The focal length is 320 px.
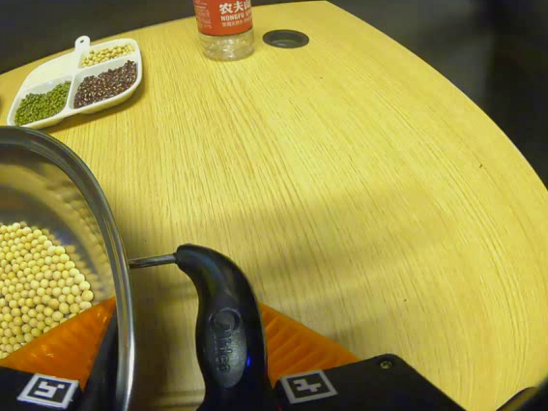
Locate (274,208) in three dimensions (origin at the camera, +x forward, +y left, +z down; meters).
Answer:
(0.193, -0.001, 0.002)

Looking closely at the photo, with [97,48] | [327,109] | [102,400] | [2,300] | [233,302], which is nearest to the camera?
[102,400]

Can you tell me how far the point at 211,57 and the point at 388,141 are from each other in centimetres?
20.8

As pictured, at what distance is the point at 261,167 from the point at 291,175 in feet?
0.07

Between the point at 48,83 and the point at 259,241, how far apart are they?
12.34 inches

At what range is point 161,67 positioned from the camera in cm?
29.2

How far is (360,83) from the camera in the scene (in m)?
0.27

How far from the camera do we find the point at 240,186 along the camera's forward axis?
20.2 cm

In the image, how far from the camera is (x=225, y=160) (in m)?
0.21

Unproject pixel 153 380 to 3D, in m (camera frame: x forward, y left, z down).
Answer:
(0.130, 0.052, 0.106)

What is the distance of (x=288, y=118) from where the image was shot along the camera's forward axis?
0.24 m

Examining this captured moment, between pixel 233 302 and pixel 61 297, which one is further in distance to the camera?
pixel 61 297

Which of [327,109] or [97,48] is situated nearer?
[327,109]

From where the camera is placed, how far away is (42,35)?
0.30m

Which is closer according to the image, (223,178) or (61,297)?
(61,297)

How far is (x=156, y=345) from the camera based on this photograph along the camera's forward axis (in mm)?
142

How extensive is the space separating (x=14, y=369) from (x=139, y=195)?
15.9 centimetres

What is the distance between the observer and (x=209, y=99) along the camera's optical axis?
0.840 feet

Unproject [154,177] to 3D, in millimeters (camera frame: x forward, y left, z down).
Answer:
(205, 83, -22)

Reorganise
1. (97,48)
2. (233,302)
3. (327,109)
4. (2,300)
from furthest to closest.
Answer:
(97,48) > (327,109) > (2,300) > (233,302)

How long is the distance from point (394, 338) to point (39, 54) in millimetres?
573

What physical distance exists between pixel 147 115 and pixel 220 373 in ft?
0.79

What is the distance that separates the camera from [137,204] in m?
0.19
